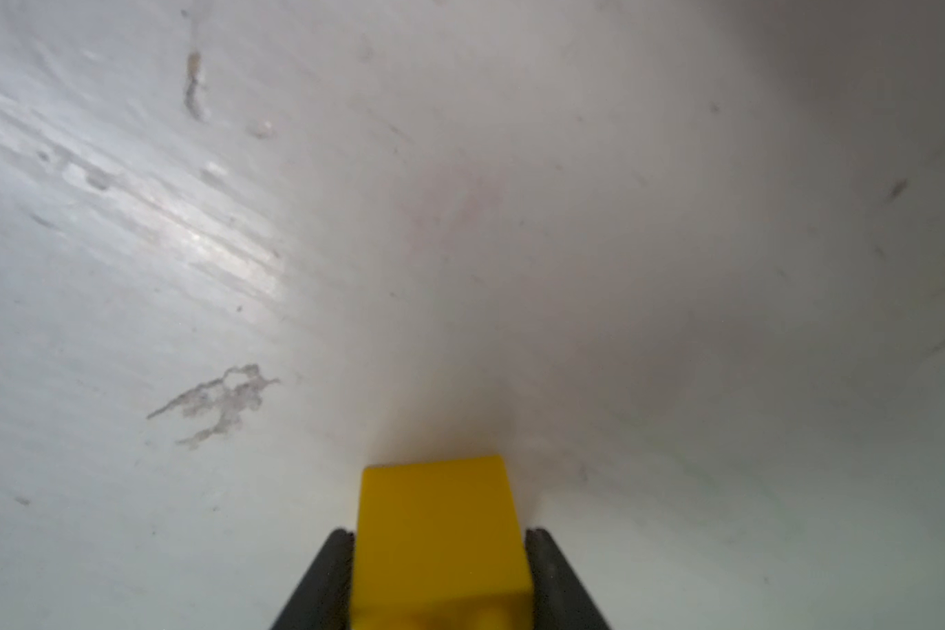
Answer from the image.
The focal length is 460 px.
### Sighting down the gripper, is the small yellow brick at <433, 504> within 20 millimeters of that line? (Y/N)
Y

